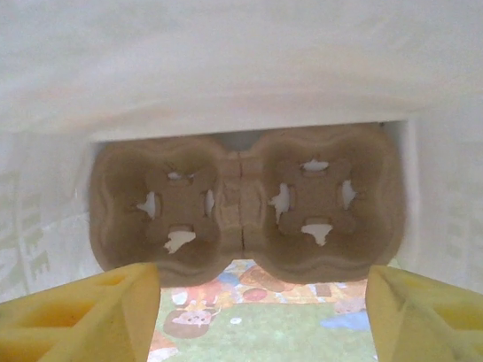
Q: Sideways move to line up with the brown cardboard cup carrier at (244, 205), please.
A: Left by 0.013 m
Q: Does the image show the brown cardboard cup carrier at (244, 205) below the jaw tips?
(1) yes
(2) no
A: 2
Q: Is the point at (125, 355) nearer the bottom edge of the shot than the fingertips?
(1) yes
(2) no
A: 1
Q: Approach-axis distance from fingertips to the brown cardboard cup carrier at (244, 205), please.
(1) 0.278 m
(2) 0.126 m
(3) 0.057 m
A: 2
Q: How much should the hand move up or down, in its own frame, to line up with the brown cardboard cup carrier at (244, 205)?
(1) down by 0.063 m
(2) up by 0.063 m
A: 1
